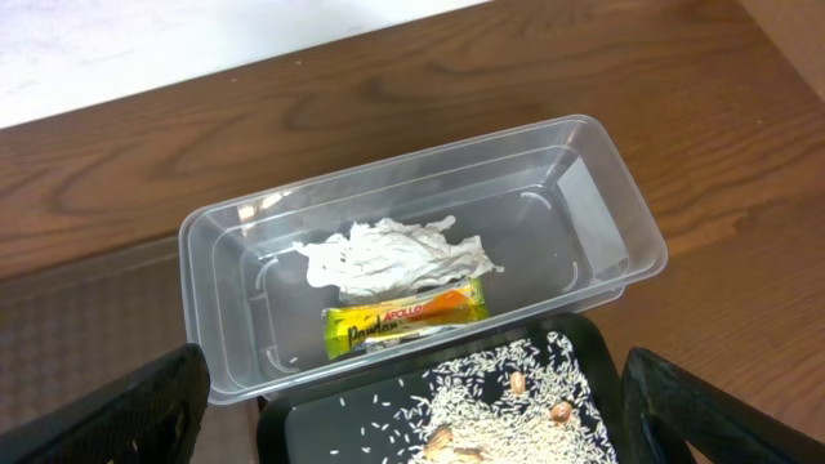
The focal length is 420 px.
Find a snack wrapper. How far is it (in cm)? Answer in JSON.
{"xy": [368, 328], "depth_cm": 33.8}
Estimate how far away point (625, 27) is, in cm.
50.2
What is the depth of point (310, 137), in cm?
43.6
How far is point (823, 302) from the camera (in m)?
0.385
